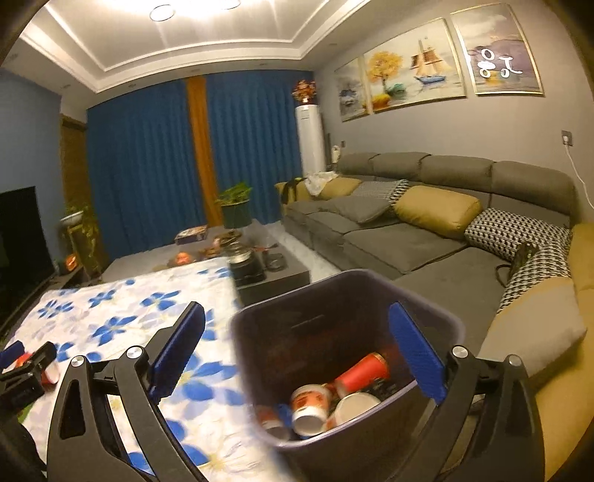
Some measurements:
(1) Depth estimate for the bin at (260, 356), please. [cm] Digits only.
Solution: 32.5
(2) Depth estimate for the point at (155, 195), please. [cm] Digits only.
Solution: 279.7
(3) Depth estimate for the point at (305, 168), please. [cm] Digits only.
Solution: 329.8
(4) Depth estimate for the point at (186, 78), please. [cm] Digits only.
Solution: 242.6
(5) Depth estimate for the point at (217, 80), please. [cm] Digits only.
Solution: 260.5
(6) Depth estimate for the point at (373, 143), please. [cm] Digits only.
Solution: 237.4
